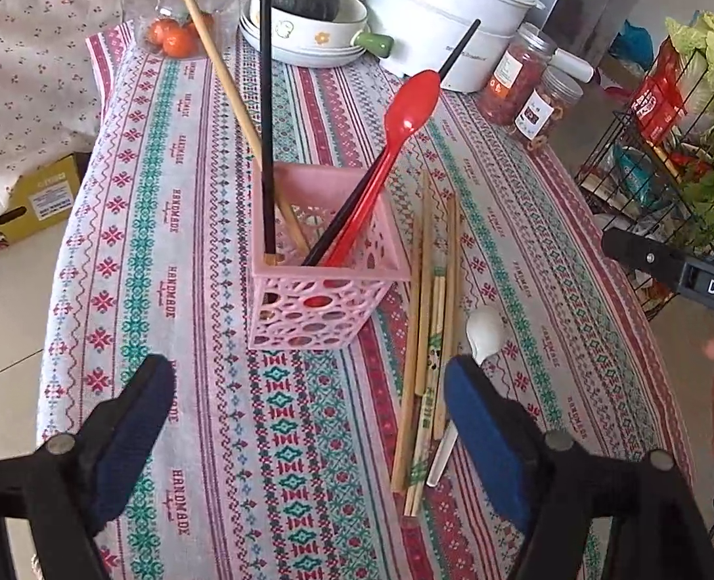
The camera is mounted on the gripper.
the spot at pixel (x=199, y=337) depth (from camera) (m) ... 0.247
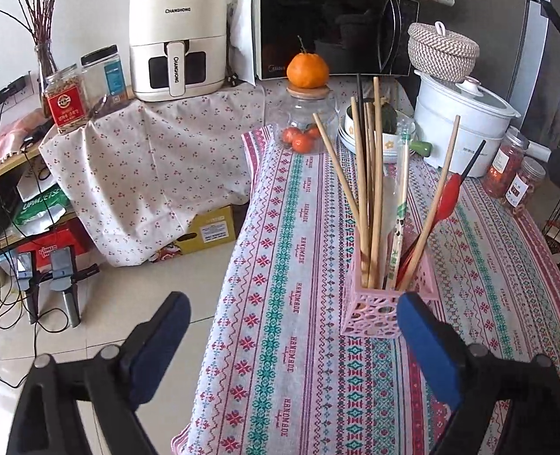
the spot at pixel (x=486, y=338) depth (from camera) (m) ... 0.247
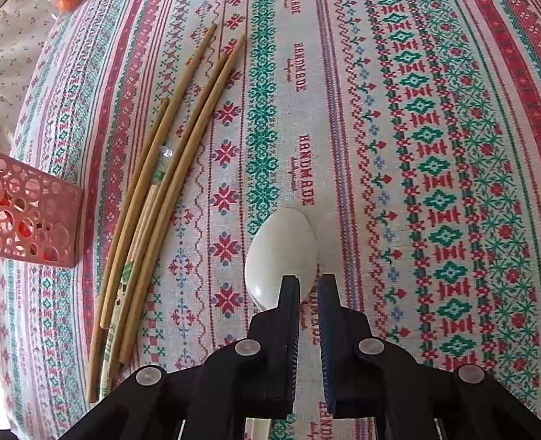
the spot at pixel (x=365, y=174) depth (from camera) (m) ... 0.157
